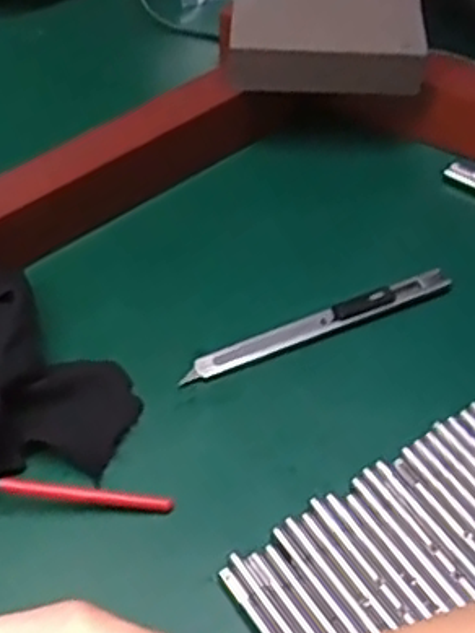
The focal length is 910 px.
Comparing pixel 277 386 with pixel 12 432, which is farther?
pixel 277 386

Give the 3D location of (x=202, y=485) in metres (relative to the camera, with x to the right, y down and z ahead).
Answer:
(-0.014, 0.067, 0.357)

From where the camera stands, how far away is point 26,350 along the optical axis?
0.380 meters

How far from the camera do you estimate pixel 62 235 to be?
534 mm

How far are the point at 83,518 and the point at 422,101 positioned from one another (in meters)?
0.273

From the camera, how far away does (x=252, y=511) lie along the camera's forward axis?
34.8 centimetres

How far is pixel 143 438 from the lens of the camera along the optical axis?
0.374 metres

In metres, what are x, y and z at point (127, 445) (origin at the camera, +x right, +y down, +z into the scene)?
(-0.045, 0.053, 0.372)

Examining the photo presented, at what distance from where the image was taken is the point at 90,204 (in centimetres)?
52.2

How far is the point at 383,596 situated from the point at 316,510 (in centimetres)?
4.1

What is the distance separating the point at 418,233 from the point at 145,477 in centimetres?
21.6

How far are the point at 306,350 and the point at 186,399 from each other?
6.5 cm

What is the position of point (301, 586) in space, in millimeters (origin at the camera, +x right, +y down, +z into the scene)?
(23, 98, 329)

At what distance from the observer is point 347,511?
349 millimetres

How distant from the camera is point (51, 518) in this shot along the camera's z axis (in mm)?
351

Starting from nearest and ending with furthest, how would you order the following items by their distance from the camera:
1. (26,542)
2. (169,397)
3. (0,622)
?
(0,622), (26,542), (169,397)

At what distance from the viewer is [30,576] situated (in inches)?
13.83

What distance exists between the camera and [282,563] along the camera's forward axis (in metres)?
0.334

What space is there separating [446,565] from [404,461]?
4.6 cm

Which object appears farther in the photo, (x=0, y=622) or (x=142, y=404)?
(x=142, y=404)

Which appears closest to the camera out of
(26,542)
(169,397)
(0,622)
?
(0,622)

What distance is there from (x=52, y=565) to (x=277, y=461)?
97 mm
